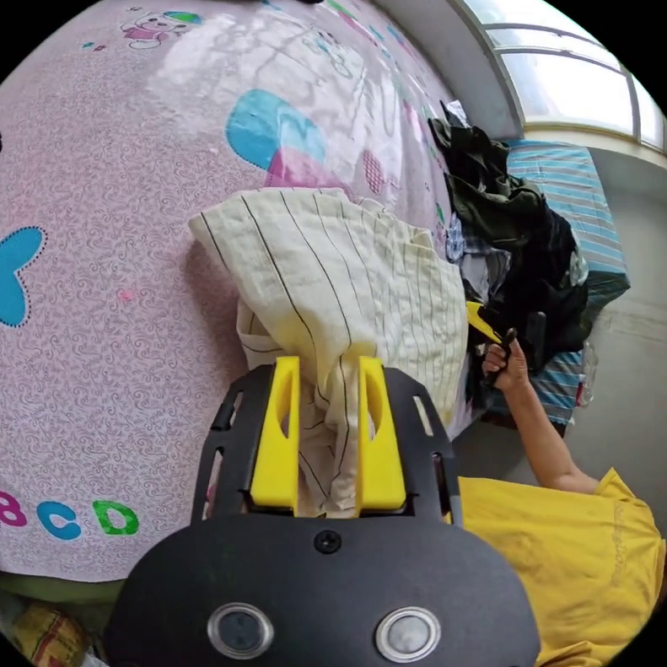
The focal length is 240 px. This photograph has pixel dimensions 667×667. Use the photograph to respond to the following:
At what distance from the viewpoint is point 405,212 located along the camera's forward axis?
0.39m

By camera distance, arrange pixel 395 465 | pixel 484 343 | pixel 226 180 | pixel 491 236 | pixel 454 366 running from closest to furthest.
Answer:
pixel 395 465
pixel 226 180
pixel 454 366
pixel 491 236
pixel 484 343

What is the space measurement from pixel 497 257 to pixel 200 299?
83.7cm

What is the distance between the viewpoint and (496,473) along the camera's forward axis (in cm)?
138.0

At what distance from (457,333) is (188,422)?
0.43m

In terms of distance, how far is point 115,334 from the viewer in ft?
0.39

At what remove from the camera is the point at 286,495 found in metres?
0.06

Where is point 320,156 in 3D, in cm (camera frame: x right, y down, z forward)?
(-1.3, -21.2, 24.2)

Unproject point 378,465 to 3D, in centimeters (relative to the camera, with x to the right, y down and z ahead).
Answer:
(1.5, 4.1, 6.7)

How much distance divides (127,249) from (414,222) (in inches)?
17.21

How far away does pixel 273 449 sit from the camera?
2.74 inches

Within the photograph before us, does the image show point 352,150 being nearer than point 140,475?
No

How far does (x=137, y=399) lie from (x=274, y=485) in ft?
0.45

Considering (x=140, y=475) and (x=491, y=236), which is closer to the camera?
(x=140, y=475)

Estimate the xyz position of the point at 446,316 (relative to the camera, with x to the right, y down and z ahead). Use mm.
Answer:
(191, -32, 379)

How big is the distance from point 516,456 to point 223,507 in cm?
212.3

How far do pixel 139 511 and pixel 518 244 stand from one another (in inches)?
39.72

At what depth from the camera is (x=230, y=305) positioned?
0.587ft

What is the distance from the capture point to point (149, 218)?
12.9cm

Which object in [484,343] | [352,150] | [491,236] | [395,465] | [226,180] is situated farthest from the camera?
[484,343]

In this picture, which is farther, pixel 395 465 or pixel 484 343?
pixel 484 343

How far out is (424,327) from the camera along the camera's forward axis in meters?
0.33

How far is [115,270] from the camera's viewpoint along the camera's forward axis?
4.53 inches
